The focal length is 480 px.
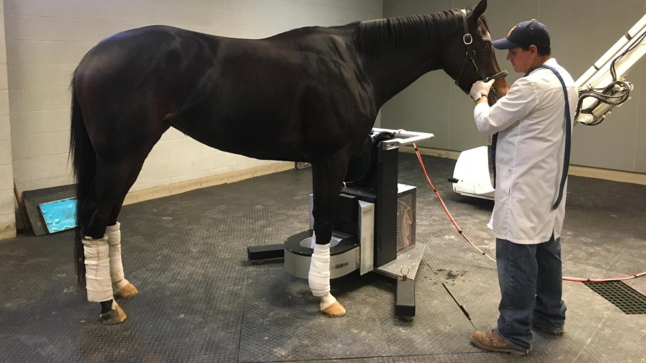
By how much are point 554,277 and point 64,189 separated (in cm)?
372

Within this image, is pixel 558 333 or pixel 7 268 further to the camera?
pixel 7 268

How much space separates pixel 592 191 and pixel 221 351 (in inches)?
171

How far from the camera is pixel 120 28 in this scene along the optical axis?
431cm

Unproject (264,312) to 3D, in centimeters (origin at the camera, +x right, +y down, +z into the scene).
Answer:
(-30, 68, 246)

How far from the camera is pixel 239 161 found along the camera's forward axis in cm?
557

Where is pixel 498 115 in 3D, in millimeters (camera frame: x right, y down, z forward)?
(704, -266, 1912)

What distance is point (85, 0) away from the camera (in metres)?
4.02

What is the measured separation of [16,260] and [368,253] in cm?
233

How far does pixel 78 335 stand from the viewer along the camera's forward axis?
2.23 m

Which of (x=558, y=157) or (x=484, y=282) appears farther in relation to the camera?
(x=484, y=282)

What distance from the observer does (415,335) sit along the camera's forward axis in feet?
7.33

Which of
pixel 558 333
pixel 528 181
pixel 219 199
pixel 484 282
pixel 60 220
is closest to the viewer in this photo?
pixel 528 181

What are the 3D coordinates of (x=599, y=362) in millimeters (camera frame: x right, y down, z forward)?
(1170, 768, 2018)

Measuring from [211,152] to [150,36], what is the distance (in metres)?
3.18

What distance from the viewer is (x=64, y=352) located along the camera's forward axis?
82.3 inches

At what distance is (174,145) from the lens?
4.90m

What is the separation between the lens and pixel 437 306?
8.29ft

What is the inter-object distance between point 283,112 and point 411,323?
47.3 inches

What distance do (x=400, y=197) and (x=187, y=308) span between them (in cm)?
136

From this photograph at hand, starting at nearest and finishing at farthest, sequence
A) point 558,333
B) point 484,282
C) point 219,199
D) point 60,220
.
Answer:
point 558,333 → point 484,282 → point 60,220 → point 219,199

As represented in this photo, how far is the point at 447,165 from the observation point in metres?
6.38

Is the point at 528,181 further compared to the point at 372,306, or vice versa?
the point at 372,306
